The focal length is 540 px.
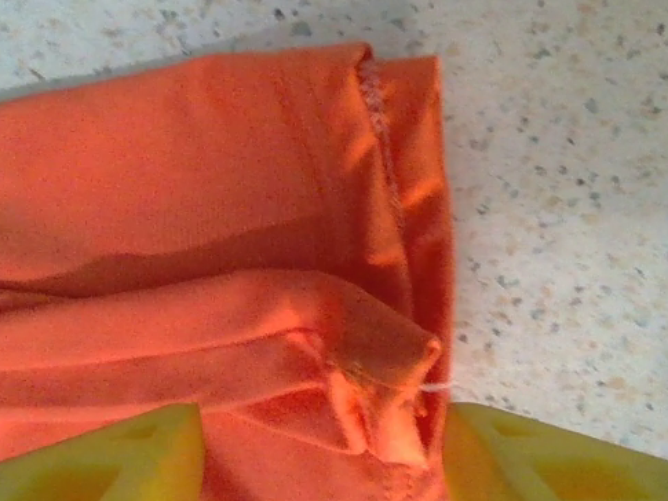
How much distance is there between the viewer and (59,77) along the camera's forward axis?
0.146 m

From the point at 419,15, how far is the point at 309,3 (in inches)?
1.11

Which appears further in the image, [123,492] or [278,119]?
[278,119]

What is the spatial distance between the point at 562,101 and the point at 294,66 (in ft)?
0.217

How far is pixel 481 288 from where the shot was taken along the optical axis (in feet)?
0.461

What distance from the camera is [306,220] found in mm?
138

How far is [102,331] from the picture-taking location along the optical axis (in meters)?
0.141

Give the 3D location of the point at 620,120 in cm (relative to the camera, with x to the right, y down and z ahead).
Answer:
(6.9, -3.1, 13.1)

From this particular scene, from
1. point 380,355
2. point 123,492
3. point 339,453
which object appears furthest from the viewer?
point 339,453

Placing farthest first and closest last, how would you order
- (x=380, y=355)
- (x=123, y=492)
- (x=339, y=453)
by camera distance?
(x=339, y=453), (x=380, y=355), (x=123, y=492)

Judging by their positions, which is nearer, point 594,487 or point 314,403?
point 594,487

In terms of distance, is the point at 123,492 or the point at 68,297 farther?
the point at 68,297

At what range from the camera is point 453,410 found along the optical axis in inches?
3.55

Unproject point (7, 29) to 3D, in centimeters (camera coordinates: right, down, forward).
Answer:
(-9.2, -6.2, 14.5)

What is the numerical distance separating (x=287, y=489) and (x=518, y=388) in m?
0.068

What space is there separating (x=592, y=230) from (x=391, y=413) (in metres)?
0.067

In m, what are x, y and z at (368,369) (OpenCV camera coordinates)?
(0.008, 0.027, 0.125)

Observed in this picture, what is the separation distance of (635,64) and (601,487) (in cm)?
10.1

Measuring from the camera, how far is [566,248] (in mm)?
136

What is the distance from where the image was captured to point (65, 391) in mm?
146

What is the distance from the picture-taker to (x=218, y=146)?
140 millimetres

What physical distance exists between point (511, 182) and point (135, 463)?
106 mm

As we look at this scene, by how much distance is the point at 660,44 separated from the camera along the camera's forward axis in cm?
12.7
